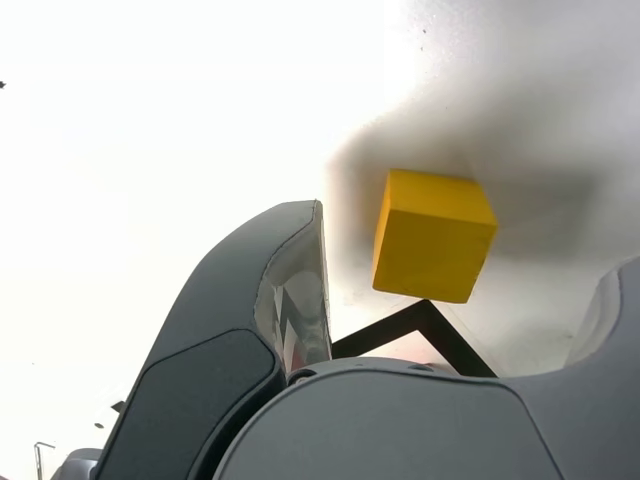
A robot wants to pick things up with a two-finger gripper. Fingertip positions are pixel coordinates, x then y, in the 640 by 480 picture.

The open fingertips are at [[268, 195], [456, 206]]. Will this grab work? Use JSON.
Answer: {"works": false, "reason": "finger_hits_object"}

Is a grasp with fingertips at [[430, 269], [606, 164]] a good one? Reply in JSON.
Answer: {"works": false, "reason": "slips"}

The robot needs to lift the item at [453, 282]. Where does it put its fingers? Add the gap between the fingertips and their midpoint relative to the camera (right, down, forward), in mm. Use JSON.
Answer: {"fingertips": [[351, 260], [514, 170]], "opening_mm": 83, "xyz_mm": [49, -10, 178]}

